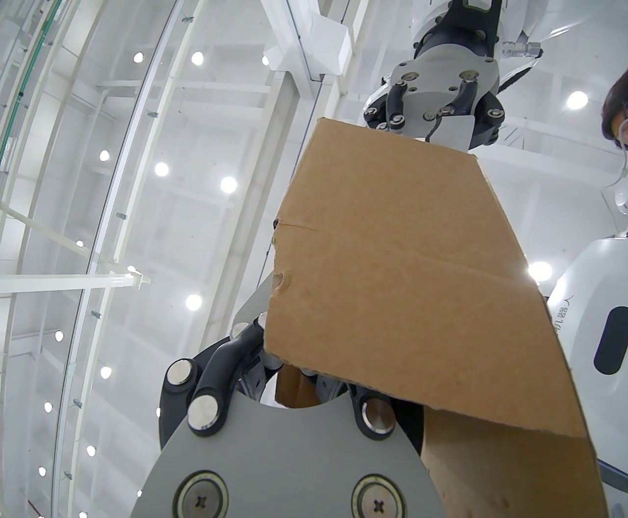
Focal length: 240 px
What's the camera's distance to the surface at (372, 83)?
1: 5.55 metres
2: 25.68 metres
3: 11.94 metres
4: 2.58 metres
4
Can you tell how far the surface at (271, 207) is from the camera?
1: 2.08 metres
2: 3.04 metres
2
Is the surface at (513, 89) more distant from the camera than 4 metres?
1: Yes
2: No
2
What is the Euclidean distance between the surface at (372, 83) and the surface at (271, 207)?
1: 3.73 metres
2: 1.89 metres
2
